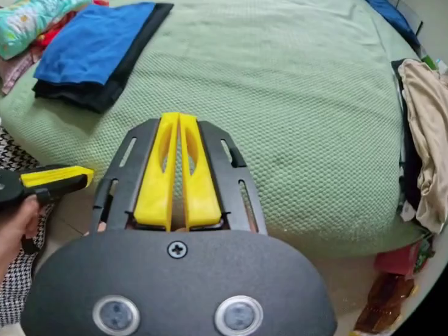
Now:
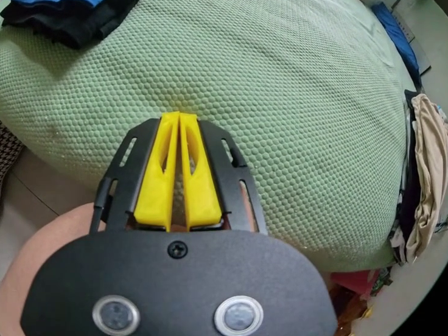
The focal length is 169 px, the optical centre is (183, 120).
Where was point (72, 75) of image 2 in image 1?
[99, 131]
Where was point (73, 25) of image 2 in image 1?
[93, 98]
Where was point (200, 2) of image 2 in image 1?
[176, 59]
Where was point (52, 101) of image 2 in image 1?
[89, 149]
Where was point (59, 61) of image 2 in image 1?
[88, 122]
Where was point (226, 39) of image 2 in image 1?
[196, 84]
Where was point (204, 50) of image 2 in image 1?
[181, 97]
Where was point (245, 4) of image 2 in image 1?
[211, 48]
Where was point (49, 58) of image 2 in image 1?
[81, 121]
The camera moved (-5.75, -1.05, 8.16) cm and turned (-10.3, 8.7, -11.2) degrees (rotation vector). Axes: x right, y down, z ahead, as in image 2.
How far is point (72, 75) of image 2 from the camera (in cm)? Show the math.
In image 1: (99, 131)
Lens distortion: too large to triangulate
Estimated depth ≈ 16.4 cm
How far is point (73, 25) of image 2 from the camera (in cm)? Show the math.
In image 1: (93, 98)
Lens distortion: too large to triangulate
Estimated depth ≈ 15.3 cm
